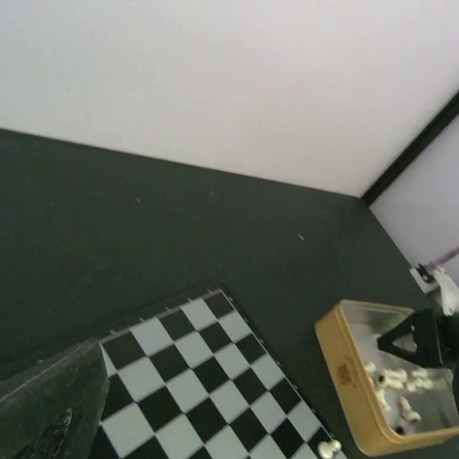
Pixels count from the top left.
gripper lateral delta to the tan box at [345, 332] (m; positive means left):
-0.08
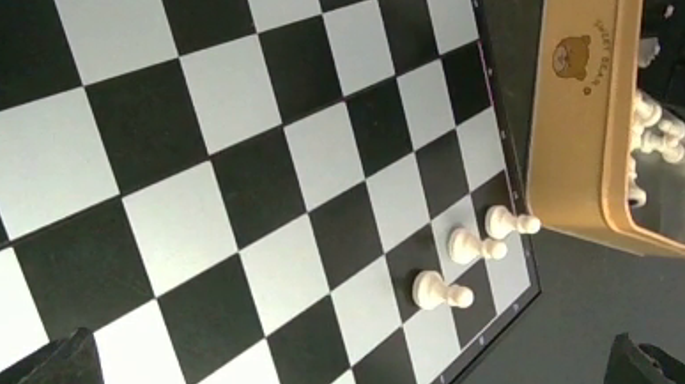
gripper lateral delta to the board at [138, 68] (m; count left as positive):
+0.06
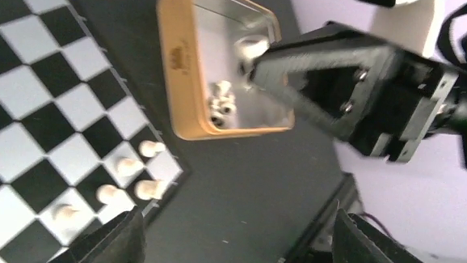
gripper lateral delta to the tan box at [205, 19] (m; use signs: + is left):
+0.05
